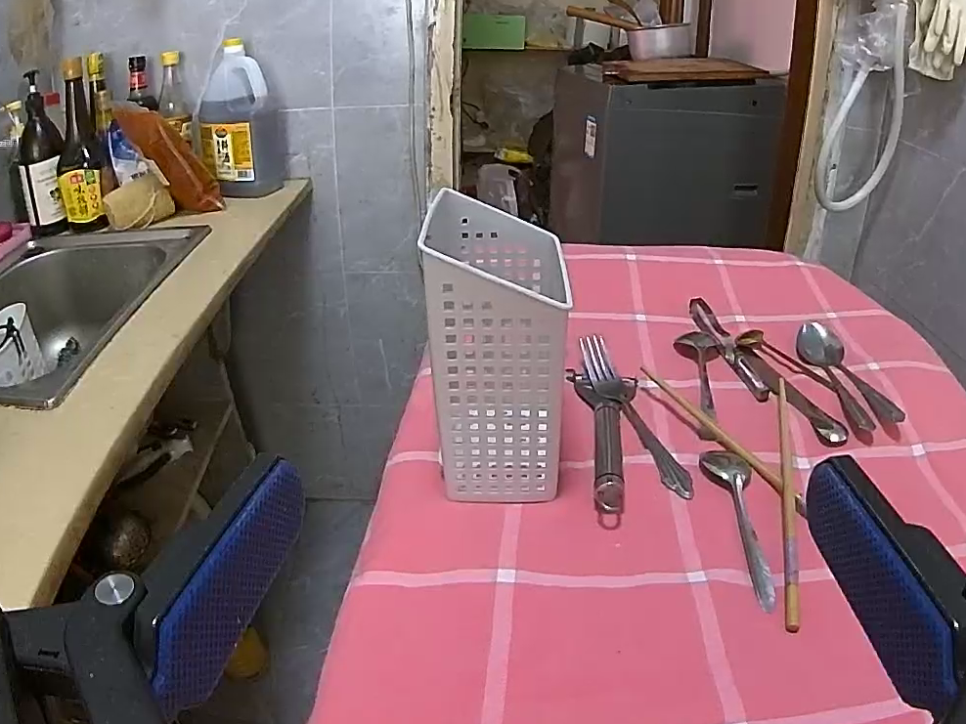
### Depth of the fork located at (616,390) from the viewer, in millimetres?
It's about 472 millimetres away.

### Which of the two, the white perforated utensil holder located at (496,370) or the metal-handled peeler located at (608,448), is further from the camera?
I'd go with the metal-handled peeler.

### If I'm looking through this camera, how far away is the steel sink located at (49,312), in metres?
Looks like 0.657 metres.

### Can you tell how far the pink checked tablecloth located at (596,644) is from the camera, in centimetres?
Its depth is about 25.4 centimetres.

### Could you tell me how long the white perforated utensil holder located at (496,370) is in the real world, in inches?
I'd guess 7.6 inches.

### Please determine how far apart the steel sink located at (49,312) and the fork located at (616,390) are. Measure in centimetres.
About 82.2 centimetres, straight-line.

